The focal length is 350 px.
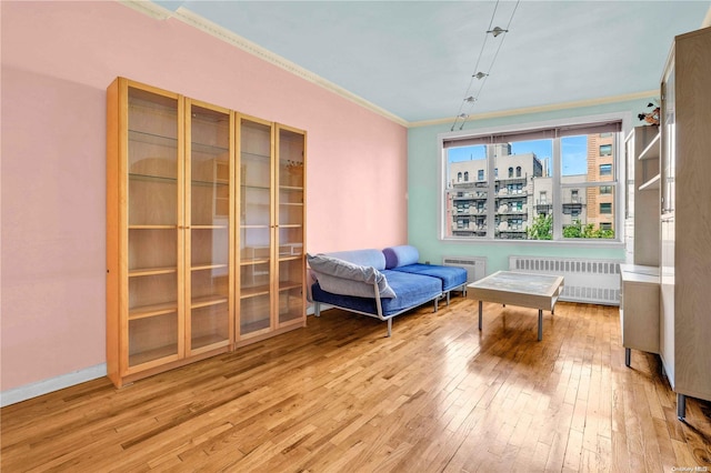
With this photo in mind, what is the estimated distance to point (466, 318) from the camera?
4.15 metres

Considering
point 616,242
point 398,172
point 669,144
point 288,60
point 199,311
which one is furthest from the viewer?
point 398,172

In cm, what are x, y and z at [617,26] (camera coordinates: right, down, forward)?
(225, -181, 301)

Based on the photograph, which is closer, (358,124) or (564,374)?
(564,374)

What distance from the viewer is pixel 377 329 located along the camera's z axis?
12.4ft

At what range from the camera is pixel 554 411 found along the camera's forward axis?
6.93ft

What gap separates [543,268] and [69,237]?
539cm

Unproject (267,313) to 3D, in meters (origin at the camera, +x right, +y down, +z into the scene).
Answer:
(-0.86, 0.75, 3.42)

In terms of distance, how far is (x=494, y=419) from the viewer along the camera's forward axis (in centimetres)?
203

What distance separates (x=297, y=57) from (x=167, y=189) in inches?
77.8

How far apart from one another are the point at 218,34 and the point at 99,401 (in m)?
3.06

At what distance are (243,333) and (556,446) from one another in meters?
2.48

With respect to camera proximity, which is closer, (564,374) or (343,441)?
(343,441)

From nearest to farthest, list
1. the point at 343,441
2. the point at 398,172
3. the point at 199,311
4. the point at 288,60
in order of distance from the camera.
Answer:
the point at 343,441 → the point at 199,311 → the point at 288,60 → the point at 398,172

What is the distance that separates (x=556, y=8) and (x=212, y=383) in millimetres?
3857

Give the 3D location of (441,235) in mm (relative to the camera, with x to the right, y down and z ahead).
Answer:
(1456, -9, 5922)

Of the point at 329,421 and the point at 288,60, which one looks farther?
the point at 288,60

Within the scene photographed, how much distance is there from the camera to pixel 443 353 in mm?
3047

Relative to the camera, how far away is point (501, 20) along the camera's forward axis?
290 cm

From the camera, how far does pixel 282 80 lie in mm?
3863

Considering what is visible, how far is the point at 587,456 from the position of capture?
1697mm

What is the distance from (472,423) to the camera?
1.98 m

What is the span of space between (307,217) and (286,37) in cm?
186
